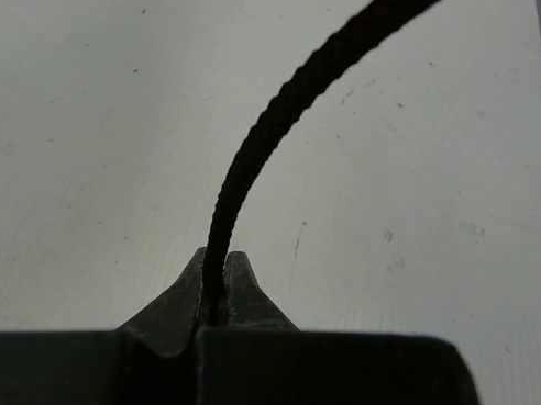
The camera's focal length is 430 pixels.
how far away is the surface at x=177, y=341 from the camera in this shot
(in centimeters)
Its depth is about 7 cm.
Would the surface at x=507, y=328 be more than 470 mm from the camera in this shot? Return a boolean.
False
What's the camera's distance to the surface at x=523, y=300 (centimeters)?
Roughly 24 cm from the viewpoint.
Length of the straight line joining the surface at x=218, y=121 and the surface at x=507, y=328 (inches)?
I'd say 8 in.
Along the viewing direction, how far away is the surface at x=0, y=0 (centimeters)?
Estimated at 30 cm.
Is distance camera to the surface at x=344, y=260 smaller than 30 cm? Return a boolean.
True
